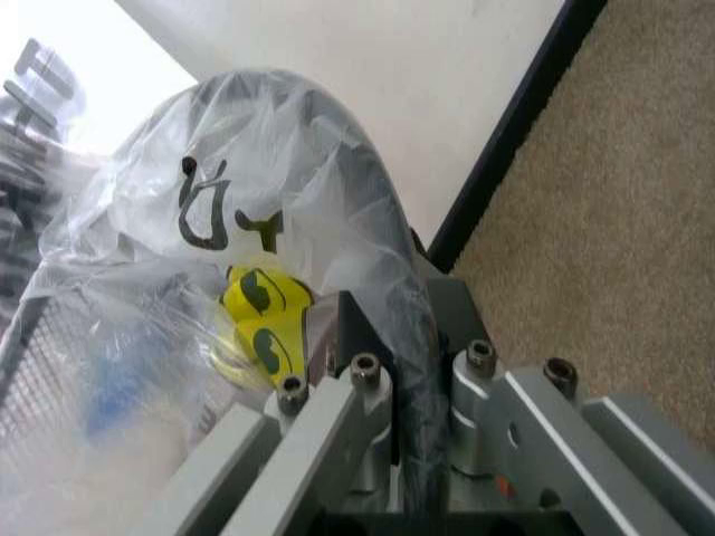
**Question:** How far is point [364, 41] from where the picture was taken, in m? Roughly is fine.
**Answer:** 0.35 m

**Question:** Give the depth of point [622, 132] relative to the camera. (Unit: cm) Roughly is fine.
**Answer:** 38 cm

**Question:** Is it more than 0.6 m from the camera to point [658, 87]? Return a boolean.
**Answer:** False

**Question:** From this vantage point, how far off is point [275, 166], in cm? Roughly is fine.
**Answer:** 13 cm

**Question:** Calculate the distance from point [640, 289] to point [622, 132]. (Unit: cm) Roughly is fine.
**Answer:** 13 cm

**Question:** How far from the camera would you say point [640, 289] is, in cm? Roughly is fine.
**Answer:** 34 cm

